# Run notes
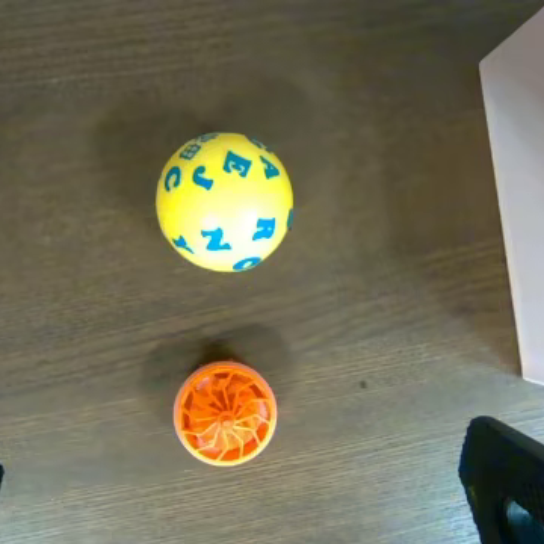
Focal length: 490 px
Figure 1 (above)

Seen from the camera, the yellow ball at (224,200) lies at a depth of 0.211m.
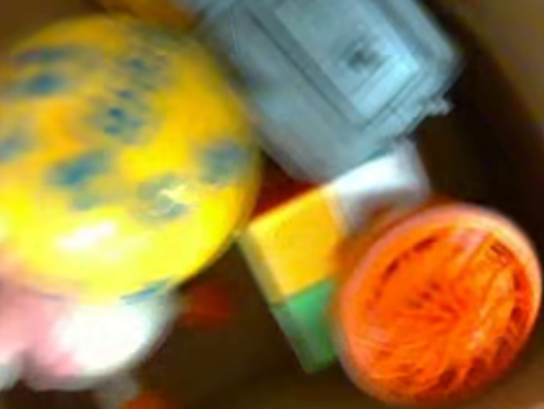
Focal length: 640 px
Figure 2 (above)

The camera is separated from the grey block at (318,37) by 0.140m.
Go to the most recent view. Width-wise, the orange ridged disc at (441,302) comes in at 0.054m.
